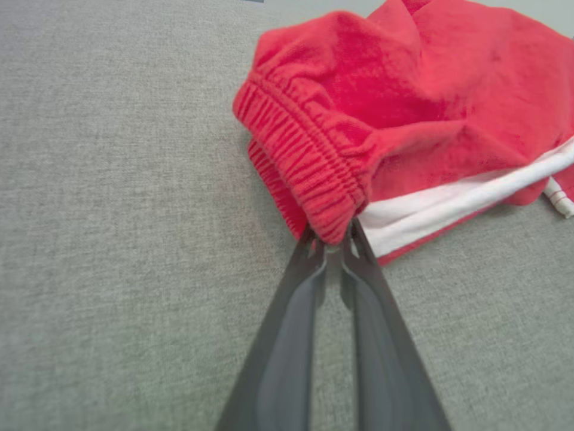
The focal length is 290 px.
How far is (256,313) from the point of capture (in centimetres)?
11.2

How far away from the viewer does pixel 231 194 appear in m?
0.138

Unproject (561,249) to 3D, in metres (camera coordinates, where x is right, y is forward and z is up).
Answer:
(0.159, 0.149, -0.020)

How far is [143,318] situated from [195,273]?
2.2 cm

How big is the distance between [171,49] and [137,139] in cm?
9.4

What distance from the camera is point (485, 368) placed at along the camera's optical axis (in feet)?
0.367

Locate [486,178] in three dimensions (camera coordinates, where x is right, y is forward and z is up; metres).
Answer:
(0.093, 0.126, 0.017)

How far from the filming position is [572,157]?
13.6 cm

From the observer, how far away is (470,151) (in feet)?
0.386

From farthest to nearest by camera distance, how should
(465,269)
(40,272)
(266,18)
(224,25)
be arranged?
(266,18) → (224,25) → (465,269) → (40,272)

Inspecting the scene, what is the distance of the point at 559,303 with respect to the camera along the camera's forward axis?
0.131 m

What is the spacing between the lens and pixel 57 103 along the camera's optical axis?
157 millimetres

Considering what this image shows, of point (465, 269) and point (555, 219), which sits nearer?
point (465, 269)

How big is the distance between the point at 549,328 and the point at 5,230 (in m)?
0.234

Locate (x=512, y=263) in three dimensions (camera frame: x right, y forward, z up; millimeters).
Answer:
(117, 139, -25)

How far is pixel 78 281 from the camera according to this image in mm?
110

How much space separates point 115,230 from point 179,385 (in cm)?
6.3

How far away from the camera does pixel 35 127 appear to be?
0.480 feet

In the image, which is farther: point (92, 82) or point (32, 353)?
point (92, 82)

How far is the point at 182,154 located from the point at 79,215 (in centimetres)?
4.9

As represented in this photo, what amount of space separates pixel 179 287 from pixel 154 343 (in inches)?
0.78

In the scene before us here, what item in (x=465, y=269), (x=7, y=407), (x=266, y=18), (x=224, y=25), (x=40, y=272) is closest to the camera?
(x=7, y=407)
